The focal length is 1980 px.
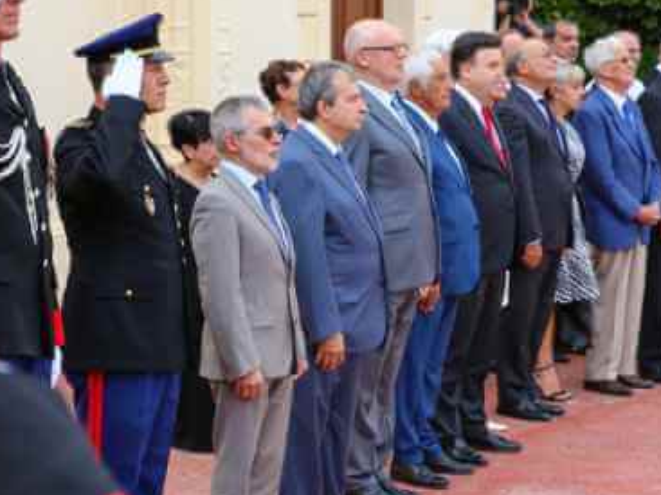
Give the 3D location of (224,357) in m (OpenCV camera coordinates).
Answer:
(-0.34, 0.35, 6.29)

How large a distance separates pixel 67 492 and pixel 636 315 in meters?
9.78

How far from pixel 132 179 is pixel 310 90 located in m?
1.50

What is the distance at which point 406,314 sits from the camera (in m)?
8.01

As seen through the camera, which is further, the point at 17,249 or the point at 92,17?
the point at 92,17

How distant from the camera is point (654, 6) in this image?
19.3 m

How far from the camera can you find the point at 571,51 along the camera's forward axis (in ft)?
41.9

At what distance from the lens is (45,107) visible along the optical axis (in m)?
10.9

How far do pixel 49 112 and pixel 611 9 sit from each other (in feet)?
31.9

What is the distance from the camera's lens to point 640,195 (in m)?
10.7

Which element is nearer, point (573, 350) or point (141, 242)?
point (141, 242)

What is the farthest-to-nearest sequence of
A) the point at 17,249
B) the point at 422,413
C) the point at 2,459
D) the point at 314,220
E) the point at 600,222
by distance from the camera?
the point at 600,222 > the point at 422,413 > the point at 314,220 > the point at 17,249 > the point at 2,459

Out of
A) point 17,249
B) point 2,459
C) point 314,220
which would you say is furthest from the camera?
point 314,220

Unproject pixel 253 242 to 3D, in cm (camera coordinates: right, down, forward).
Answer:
(-25, -2, 638)

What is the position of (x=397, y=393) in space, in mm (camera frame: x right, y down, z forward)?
(282, 617, 8355)

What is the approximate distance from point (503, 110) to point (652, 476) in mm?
1944

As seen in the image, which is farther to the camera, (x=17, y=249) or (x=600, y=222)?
(x=600, y=222)

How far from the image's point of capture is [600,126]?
10.5 m

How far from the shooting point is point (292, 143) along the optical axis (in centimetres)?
714

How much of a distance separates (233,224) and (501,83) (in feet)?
10.2

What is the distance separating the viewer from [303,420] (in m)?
6.97

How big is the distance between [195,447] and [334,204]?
111 cm

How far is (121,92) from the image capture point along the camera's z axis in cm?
575
